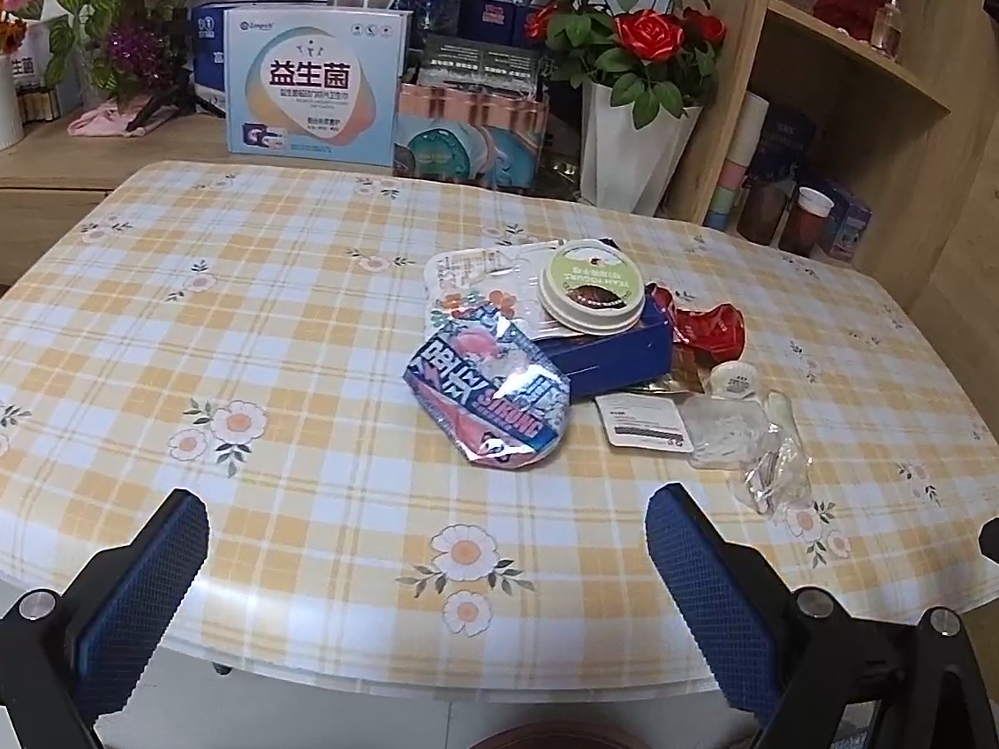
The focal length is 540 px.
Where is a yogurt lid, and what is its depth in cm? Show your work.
Position in the image: (591, 287)
Opposite edges: (549, 263), (641, 315)
Apparent span = √((641 − 549)² + (315 − 263)²) = 106 px
True span ≈ 8.3 cm
Depth = focal length × true span / apparent span = 540 × 8.3 / 106 = 42.3 cm
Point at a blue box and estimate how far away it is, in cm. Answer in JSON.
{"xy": [311, 76], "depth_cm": 71.6}
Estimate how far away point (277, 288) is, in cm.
47.7
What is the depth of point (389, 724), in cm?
58.9
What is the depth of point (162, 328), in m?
0.417
